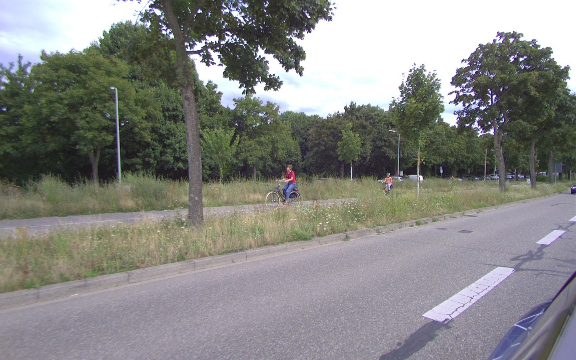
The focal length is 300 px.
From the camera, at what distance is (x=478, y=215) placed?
11.8 metres

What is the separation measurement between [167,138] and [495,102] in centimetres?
2762

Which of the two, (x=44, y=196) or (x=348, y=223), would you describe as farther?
(x=44, y=196)

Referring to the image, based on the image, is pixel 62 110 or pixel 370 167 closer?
pixel 62 110

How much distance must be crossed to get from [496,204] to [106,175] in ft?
100

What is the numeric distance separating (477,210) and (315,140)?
26.9m

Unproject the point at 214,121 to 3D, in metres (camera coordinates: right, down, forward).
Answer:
(-6.70, -5.15, 28.66)

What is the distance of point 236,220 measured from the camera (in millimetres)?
6868

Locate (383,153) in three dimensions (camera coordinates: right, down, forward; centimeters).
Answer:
(1761, -390, 5277)

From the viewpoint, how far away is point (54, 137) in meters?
21.6

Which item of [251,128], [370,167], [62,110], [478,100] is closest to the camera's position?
[62,110]

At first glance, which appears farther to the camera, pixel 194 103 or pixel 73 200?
pixel 73 200

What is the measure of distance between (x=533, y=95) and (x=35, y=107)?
3716cm

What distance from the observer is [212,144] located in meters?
17.2

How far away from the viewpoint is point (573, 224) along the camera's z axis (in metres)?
9.52

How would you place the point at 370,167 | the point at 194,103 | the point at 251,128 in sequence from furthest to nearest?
the point at 370,167 → the point at 251,128 → the point at 194,103

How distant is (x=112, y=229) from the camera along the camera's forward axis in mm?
5905

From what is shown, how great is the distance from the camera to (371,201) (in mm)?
9504

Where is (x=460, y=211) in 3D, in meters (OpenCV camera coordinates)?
(7.35, 1.38, 12.45)

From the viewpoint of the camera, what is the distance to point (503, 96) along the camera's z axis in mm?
21418

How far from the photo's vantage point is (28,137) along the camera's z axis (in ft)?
69.9

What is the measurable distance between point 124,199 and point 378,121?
155 feet

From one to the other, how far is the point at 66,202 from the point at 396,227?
1049 centimetres
